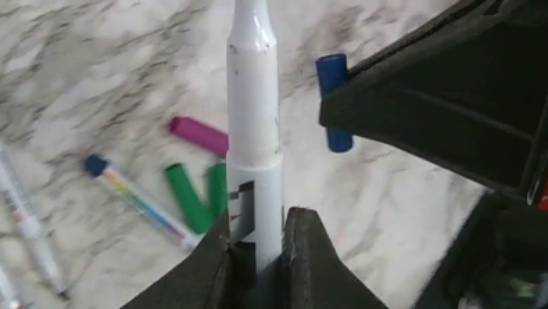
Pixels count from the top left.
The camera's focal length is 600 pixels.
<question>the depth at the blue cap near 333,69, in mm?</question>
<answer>227 millimetres.</answer>
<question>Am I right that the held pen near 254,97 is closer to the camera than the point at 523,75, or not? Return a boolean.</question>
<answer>True</answer>
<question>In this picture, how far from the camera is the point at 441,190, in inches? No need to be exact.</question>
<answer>19 inches.</answer>
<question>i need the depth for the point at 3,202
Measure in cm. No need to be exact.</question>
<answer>27 centimetres.</answer>
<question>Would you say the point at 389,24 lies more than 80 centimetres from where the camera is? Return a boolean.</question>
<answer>False</answer>
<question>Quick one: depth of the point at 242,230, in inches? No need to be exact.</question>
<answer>4 inches.</answer>
